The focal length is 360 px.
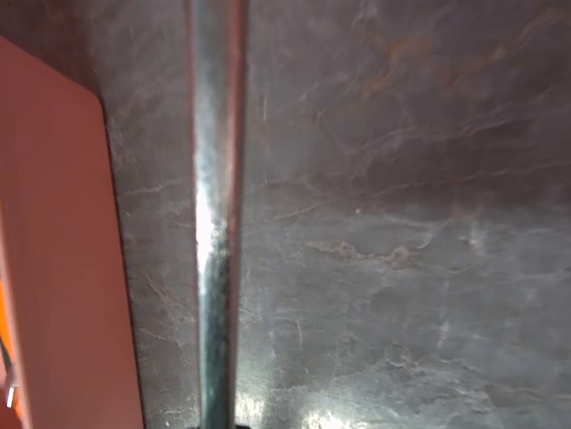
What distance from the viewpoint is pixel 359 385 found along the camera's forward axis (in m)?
0.182

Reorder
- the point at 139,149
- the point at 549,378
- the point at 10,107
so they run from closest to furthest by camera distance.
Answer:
the point at 10,107
the point at 549,378
the point at 139,149

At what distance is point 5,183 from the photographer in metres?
0.120

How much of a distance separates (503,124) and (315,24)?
0.089m

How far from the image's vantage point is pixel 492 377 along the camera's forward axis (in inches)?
6.77

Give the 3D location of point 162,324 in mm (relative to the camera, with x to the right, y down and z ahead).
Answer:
(-73, 61, 199)

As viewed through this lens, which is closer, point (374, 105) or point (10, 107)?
point (10, 107)

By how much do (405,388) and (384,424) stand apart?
0.068 feet

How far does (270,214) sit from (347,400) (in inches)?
3.75

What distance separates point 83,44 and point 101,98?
3.2 cm

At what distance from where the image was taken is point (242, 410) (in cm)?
19.2

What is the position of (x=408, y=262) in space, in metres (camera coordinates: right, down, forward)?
(0.054, 0.021, 0.176)

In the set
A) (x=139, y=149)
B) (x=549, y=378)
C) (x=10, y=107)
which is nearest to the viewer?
(x=10, y=107)

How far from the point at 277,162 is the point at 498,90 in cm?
9.2

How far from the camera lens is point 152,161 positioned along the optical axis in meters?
0.196

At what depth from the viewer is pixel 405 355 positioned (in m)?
0.178

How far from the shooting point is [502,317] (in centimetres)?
17.1

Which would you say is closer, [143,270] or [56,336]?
[56,336]

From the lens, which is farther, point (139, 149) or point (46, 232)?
point (139, 149)

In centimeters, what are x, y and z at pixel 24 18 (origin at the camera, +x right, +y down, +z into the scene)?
(-16.5, -11.6, 20.8)

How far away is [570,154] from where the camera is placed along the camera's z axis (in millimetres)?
165

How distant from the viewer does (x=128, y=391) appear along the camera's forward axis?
0.624 ft
